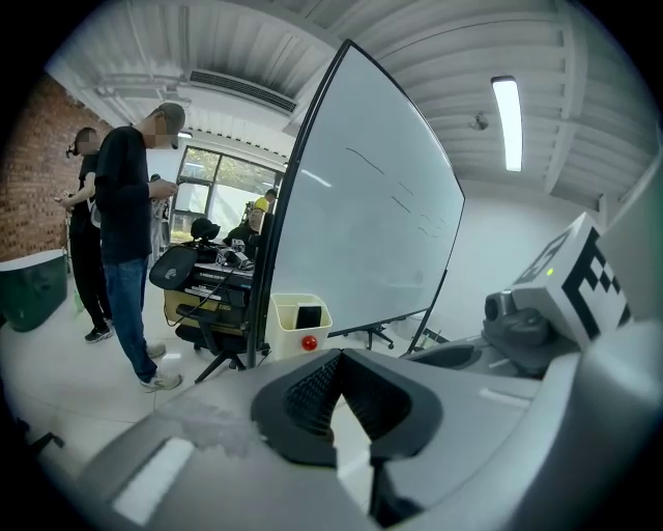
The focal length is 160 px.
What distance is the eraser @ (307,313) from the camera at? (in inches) 12.1 in
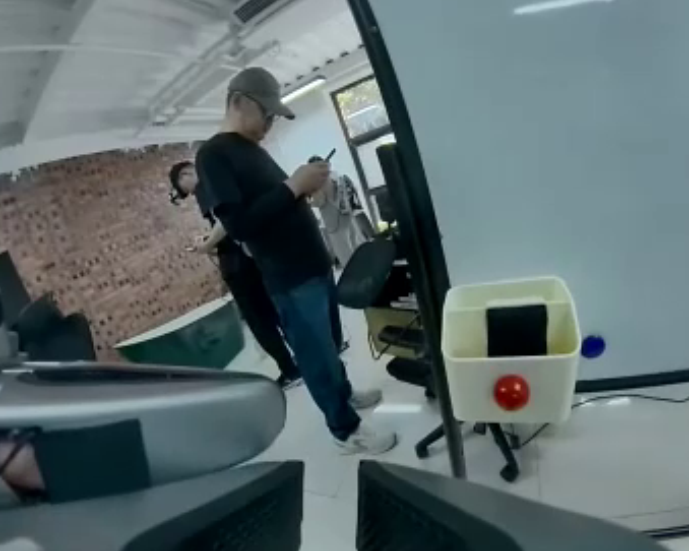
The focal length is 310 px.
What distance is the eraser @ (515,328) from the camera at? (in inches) 9.6 in
